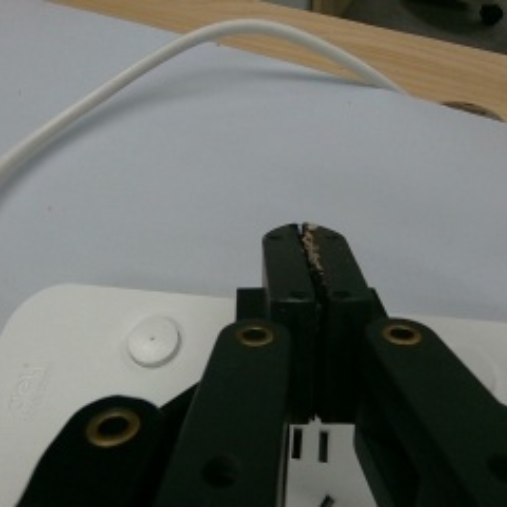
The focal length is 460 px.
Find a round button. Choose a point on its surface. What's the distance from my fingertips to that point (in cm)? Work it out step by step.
Where the fingertips would meet: pixel (297, 279), depth ≈ 11.2 cm
Round button: pixel (155, 336), depth ≈ 12.9 cm
Forward = object depth - fingertip depth = 12.9 - 11.2 = 1.7 cm
Right of the fingertips ≈ -3.9 cm
Down from the fingertips ≈ 1.7 cm
Straight-line distance = sqrt(forward^2 + right^2 + down^2) = sqrt(1.7^2 + (-3.9)^2 + 1.7^2) = 4.6 cm
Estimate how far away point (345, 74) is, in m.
0.25
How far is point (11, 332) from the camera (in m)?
0.14
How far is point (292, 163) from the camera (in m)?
0.22
